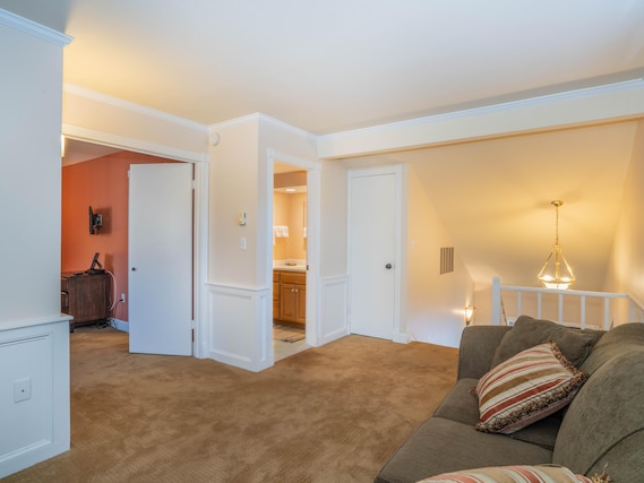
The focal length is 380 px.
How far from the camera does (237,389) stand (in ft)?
10.1

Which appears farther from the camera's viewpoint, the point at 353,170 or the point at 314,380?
the point at 353,170

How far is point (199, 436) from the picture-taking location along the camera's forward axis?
2.37 meters

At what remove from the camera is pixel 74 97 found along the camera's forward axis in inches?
113

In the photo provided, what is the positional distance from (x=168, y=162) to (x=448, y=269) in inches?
160

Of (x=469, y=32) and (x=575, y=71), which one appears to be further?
(x=575, y=71)

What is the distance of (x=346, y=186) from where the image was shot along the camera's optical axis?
4725 mm

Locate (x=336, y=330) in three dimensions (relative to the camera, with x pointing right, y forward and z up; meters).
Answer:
(0.18, 4.56, -1.08)

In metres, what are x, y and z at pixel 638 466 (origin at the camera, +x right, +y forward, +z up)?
(0.70, 0.82, -0.50)

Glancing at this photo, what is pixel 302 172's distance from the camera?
508cm

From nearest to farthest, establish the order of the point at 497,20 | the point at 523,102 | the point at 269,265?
1. the point at 497,20
2. the point at 523,102
3. the point at 269,265

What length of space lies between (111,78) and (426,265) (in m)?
3.92

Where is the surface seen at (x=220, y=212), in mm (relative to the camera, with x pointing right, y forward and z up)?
(-1019, 3799, 295)

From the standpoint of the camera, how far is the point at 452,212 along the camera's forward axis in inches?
189

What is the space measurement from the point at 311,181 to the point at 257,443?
2739 millimetres

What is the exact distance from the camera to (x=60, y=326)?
220cm

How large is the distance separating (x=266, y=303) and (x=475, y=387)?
211cm

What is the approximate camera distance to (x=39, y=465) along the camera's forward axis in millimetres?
2076

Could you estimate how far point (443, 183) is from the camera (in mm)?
4410

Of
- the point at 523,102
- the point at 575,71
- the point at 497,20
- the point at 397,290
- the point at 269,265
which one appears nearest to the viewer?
the point at 497,20

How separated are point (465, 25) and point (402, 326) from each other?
3233mm

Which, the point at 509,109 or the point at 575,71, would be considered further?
the point at 509,109

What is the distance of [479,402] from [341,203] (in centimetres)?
315
